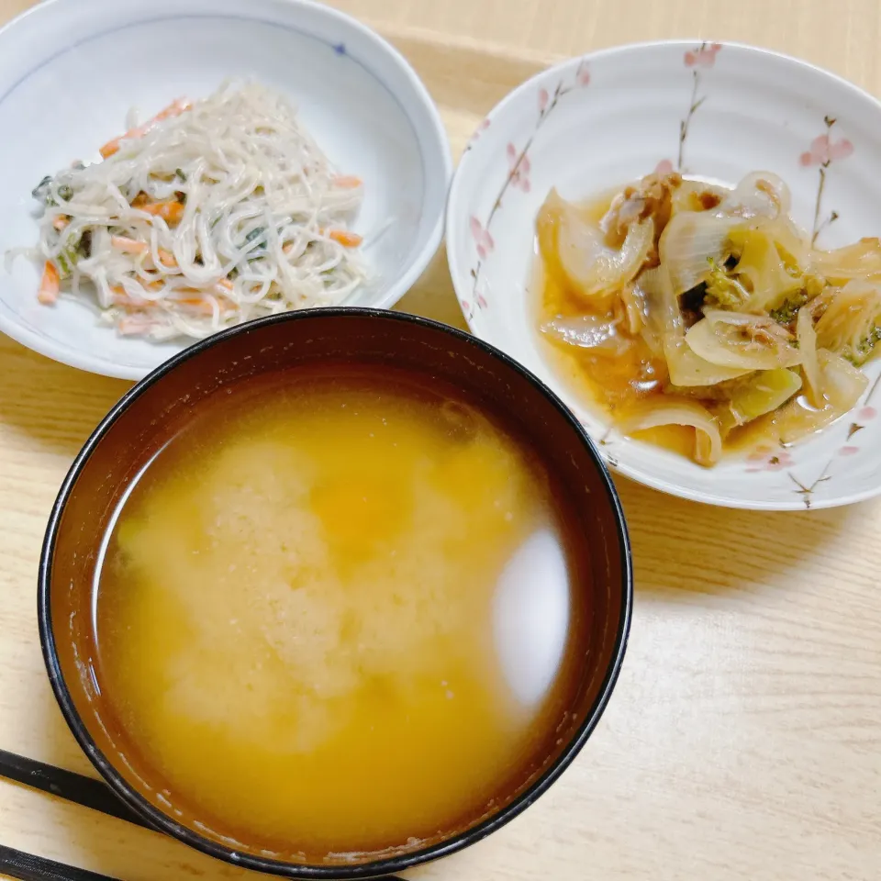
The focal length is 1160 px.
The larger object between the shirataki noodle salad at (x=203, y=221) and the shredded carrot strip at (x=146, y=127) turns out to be the shirataki noodle salad.
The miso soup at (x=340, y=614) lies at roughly 23.9 centimeters from the camera.
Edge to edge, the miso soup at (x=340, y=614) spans 10.2 centimeters.
